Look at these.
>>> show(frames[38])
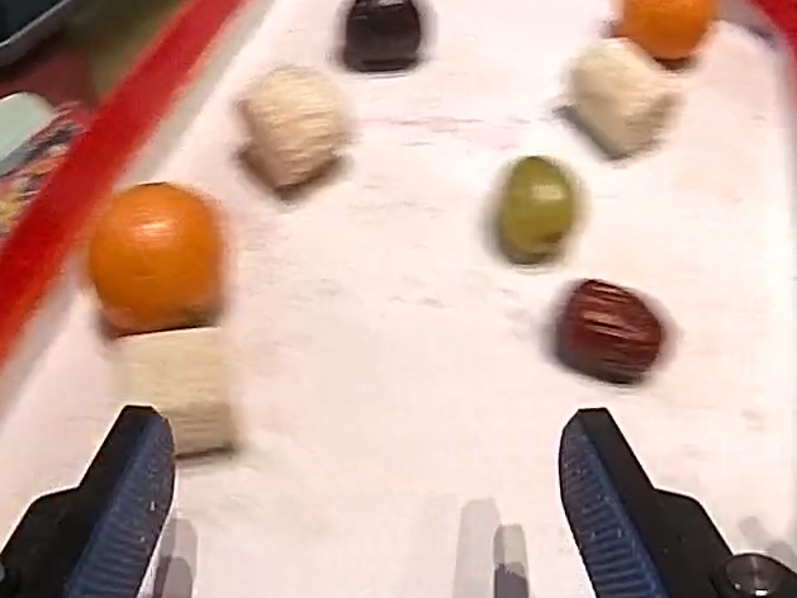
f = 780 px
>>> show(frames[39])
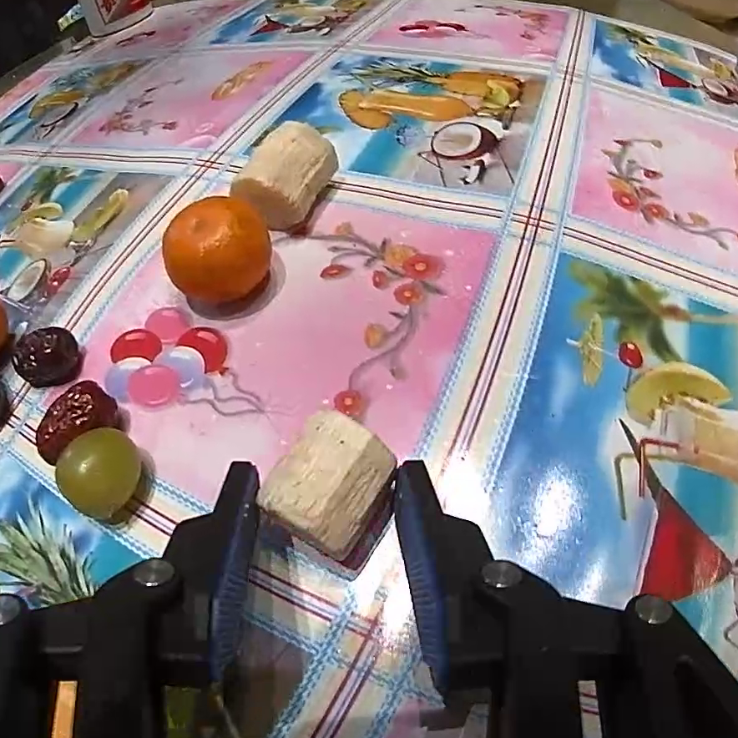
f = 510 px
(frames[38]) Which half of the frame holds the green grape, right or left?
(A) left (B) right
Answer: B
